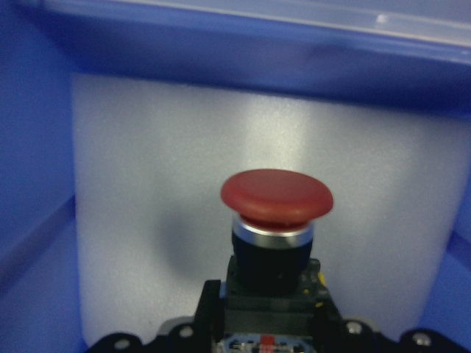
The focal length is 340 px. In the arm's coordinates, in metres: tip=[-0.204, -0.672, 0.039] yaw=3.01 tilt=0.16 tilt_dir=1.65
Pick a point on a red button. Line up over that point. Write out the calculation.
Red button: at (270, 198)
Spot straight below the gripper: (262, 299)
Offset right in the picture ≈ 0.003 m
Offset up in the picture ≈ 0.056 m
Picture right, in the arm's axes = (cos(yaw), sin(yaw)) = (cos(3.01), sin(3.01)) = (-0.991, 0.131)
Picture up, in the arm's axes = (-sin(yaw), cos(yaw)) = (-0.131, -0.991)
Move = offset right × picture right + offset up × picture up = 0.003 × (-0.991, 0.131) + 0.056 × (-0.131, -0.991) = (-0.010, -0.055) m
Goal = tip + move = (-0.204, -0.672) + (-0.010, -0.055) = (-0.214, -0.727) m
Distance to move = √((-0.010)² + (-0.055)²) = 0.056 m
Lined up before the move (within 0.02 m)? 0.056 ≥ 0.02, so no
